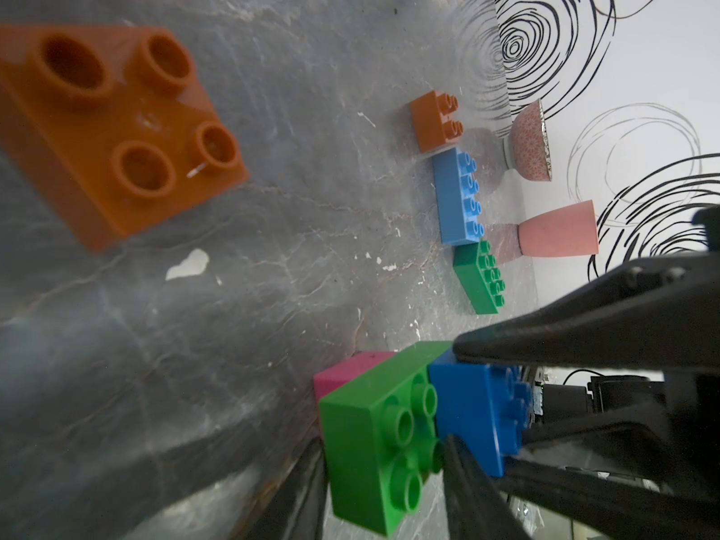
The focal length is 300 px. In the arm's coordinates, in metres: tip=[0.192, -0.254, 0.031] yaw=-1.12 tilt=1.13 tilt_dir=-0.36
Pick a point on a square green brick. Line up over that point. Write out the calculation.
Square green brick: pixel (375, 411)
Where the gripper would land: (382, 444)
Offset right in the picture ≈ -0.019 m
Offset up in the picture ≈ 0.014 m
Picture right, in the arm's axes = (cos(yaw), sin(yaw)) = (cos(-1.12), sin(-1.12)) = (0.436, -0.900)
Picture up, in the arm's axes = (-sin(yaw), cos(yaw)) = (0.900, 0.436)
Move = offset right × picture right + offset up × picture up = -0.019 × (0.436, -0.900) + 0.014 × (0.900, 0.436) = (0.004, 0.023) m
Target = tip + move = (0.192, -0.254) + (0.004, 0.023) = (0.196, -0.231) m
Distance to move = √(0.004² + 0.023²) = 0.023 m
Lined up before moving (within 0.02 m)? 0.023 ≥ 0.02, so no
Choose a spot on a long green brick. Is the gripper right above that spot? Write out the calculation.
Long green brick: pixel (478, 276)
Where the gripper would land: (382, 444)
Offset right in the picture ≈ 0.153 m
Offset up in the picture ≈ 0.077 m
Picture right, in the arm's axes = (cos(yaw), sin(yaw)) = (cos(-1.12), sin(-1.12)) = (0.436, -0.900)
Picture up, in the arm's axes = (-sin(yaw), cos(yaw)) = (0.900, 0.436)
Move = offset right × picture right + offset up × picture up = 0.153 × (0.436, -0.900) + 0.077 × (0.900, 0.436) = (0.136, -0.104) m
Target = tip + move = (0.192, -0.254) + (0.136, -0.104) = (0.328, -0.358) m
Distance to move = √(0.136² + (-0.104)²) = 0.171 m
Lined up (within 0.02 m)? 0.171 ≥ 0.02, so no
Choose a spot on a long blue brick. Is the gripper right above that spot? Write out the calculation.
Long blue brick: pixel (458, 195)
Where the gripper would land: (382, 444)
Offset right in the picture ≈ 0.114 m
Offset up in the picture ≈ 0.126 m
Picture right, in the arm's axes = (cos(yaw), sin(yaw)) = (cos(-1.12), sin(-1.12)) = (0.436, -0.900)
Picture up, in the arm's axes = (-sin(yaw), cos(yaw)) = (0.900, 0.436)
Move = offset right × picture right + offset up × picture up = 0.114 × (0.436, -0.900) + 0.126 × (0.900, 0.436) = (0.163, -0.048) m
Target = tip + move = (0.192, -0.254) + (0.163, -0.048) = (0.355, -0.302) m
Distance to move = √(0.163² + (-0.048)²) = 0.170 m
Lined up (within 0.02 m)? 0.170 ≥ 0.02, so no
